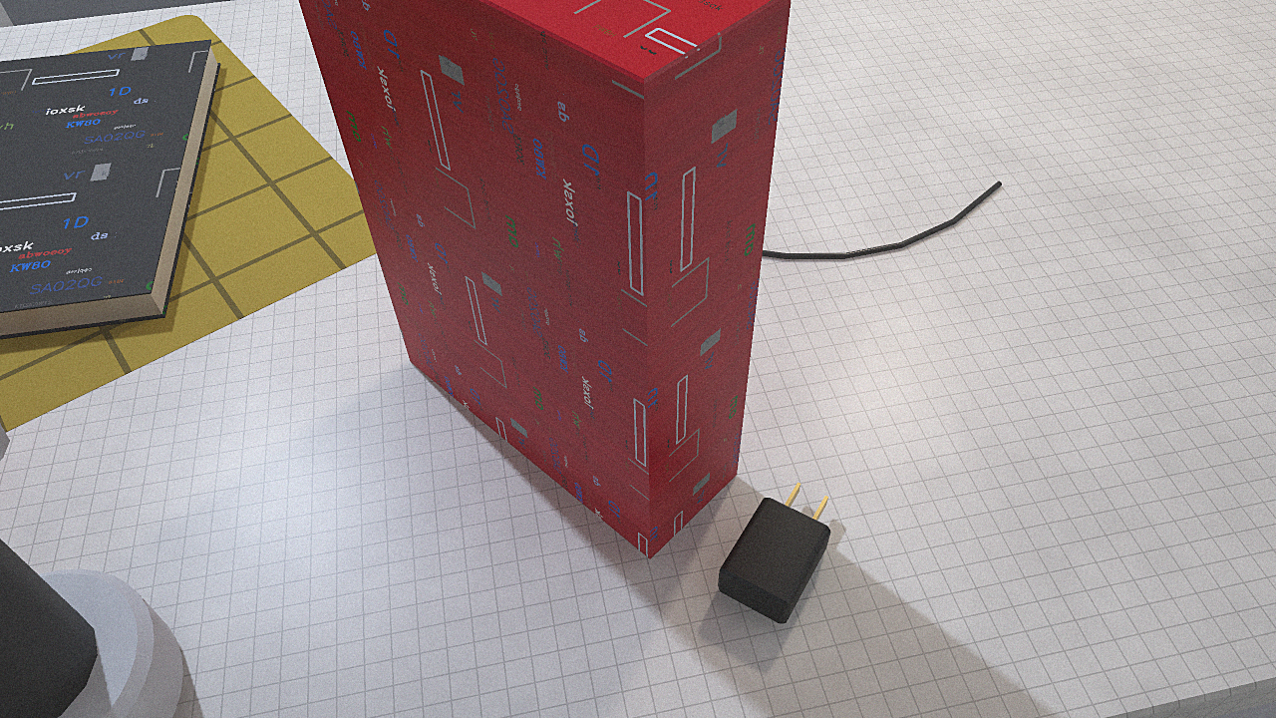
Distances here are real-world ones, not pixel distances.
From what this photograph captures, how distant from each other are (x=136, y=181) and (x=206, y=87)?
112 millimetres

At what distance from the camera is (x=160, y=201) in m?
0.514

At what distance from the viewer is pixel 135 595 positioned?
34.3 centimetres

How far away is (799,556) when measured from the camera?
0.364 m

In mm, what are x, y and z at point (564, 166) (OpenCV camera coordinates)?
(-20, -54, 259)

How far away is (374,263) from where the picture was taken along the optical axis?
1.660 feet

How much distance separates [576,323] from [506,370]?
7.6 centimetres

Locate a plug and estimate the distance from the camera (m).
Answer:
(775, 557), 0.364 m

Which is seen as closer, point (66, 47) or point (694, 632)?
point (694, 632)

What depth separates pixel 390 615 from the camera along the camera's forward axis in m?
0.371

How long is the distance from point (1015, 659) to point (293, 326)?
14.47 inches

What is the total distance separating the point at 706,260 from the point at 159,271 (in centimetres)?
33.8

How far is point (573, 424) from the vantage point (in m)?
0.359

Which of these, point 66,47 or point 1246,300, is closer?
point 1246,300

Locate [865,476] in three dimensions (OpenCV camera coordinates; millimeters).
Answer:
(101, 52, 411)

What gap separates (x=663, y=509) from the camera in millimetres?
366

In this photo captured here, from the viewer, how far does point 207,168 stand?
1.849 feet
